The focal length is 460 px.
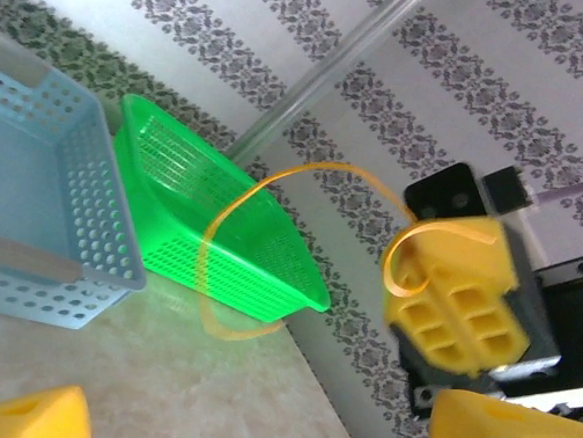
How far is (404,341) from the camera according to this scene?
0.188 meters

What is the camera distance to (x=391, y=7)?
845mm

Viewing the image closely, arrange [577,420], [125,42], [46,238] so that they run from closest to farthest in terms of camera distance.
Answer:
[577,420] < [46,238] < [125,42]

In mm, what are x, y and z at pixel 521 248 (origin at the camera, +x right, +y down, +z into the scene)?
(92, 12, 190)

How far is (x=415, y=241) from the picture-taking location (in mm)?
171

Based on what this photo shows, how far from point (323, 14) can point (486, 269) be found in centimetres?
73.3

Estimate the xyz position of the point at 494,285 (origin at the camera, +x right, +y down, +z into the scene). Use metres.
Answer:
(0.070, 0.023, 0.163)

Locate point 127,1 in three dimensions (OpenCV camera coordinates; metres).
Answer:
(-0.217, -0.287, 0.599)

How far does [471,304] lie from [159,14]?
618mm

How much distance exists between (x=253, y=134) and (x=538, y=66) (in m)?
0.497

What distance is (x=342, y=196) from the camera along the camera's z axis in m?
0.845

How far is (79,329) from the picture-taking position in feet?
1.255

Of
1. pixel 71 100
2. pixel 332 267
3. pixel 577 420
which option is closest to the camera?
pixel 577 420

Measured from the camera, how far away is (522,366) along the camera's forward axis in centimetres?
17.7

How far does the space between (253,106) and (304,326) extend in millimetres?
425

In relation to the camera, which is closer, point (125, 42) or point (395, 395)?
point (125, 42)

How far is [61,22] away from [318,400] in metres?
0.626

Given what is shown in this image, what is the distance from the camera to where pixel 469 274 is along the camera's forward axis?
16.4 cm

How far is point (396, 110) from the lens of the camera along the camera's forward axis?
832 millimetres

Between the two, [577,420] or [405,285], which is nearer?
[405,285]

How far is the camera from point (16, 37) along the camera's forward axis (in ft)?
1.809

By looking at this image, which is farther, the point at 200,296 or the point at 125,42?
the point at 125,42

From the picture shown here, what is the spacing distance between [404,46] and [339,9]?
0.446 feet
